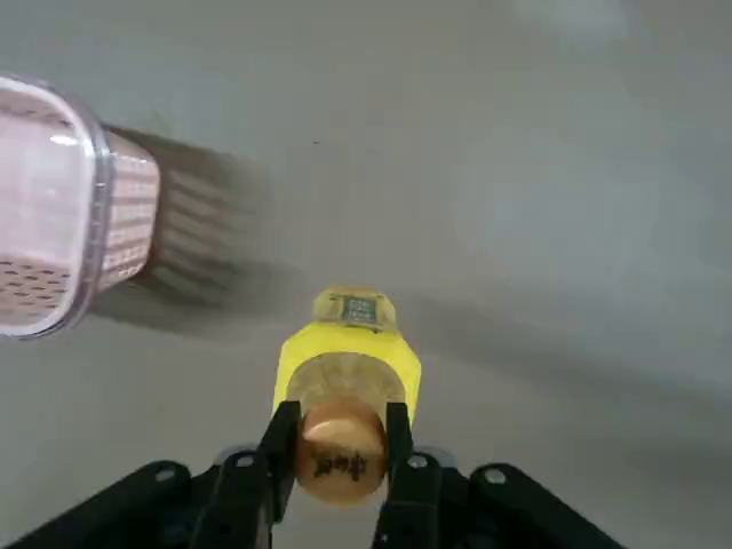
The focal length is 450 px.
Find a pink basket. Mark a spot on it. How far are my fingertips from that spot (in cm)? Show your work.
Where the fingertips would meet: at (344, 424), depth ≈ 15.6 cm
Pink basket: at (49, 251), depth ≈ 50.0 cm
Ahead = object depth - fingertip depth = 50.0 - 15.6 = 34.4 cm
Right of the fingertips ≈ -35.4 cm
Down from the fingertips ≈ -8.5 cm
Total distance = √(ahead² + right² + down²) = √(34.4² + (-35.4)² + (-8.5)²) = 50.1 cm
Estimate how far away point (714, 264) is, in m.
0.539
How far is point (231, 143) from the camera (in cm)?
49.5
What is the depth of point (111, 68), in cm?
47.9
